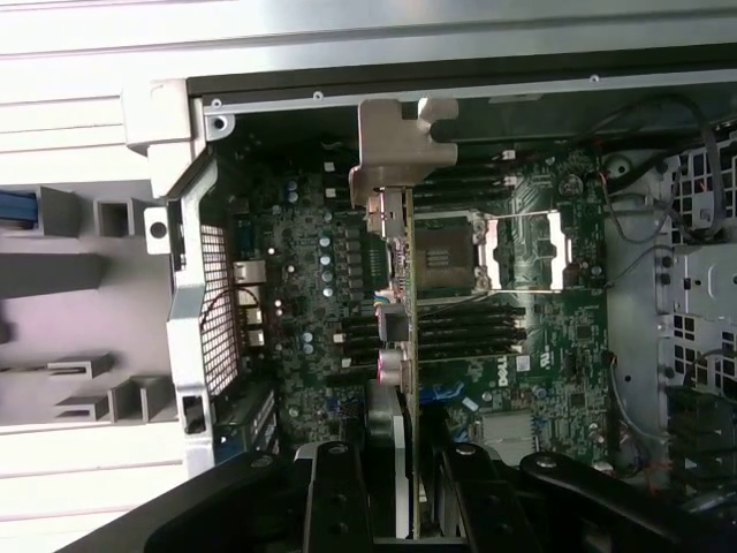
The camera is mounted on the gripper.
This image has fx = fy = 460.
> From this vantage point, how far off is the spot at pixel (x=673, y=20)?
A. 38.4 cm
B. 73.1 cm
A.
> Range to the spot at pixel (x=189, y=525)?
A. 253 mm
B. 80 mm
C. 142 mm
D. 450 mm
B.
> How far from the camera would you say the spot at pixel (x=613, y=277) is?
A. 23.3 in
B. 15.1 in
B.
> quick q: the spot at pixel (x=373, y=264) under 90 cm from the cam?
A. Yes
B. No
A.
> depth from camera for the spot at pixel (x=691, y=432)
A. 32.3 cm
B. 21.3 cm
A.
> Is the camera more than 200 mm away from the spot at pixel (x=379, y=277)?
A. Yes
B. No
A.
